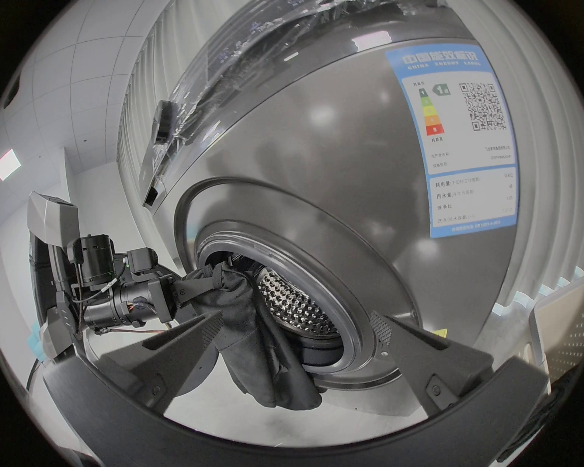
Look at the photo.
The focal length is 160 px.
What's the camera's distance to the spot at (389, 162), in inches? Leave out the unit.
2.9
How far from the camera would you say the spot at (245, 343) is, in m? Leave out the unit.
0.203
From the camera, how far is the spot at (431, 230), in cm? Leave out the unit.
7.6
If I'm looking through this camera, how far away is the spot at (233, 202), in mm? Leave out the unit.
155
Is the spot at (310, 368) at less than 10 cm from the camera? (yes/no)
no
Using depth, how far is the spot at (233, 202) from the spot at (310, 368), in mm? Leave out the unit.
335
